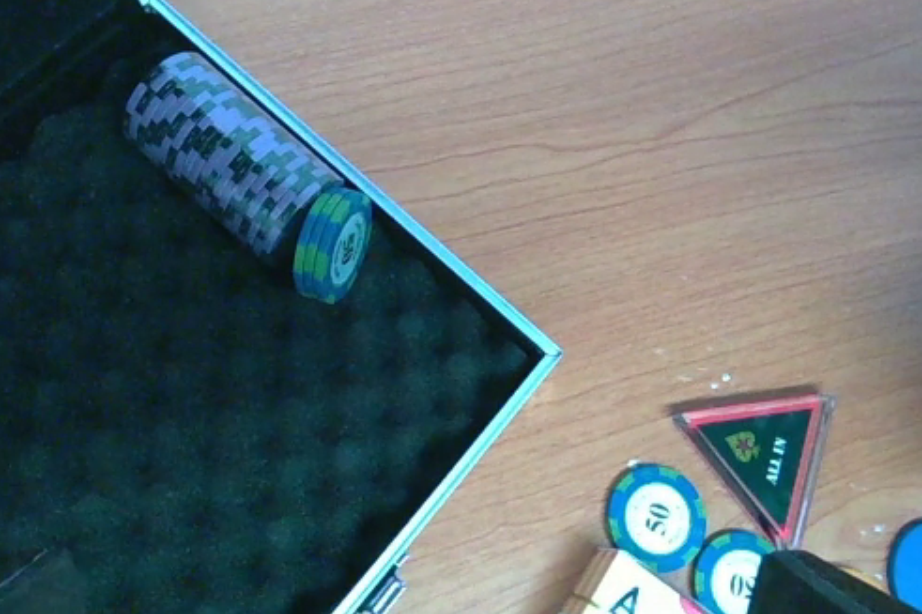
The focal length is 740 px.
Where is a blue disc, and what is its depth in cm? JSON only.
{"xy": [656, 507], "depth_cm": 28.1}
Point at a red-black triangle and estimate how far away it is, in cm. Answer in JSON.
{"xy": [761, 442], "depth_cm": 29.3}
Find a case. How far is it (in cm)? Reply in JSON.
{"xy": [61, 365], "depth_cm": 24.7}
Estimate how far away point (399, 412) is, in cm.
26.0
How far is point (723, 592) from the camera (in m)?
0.277
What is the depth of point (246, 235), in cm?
24.8
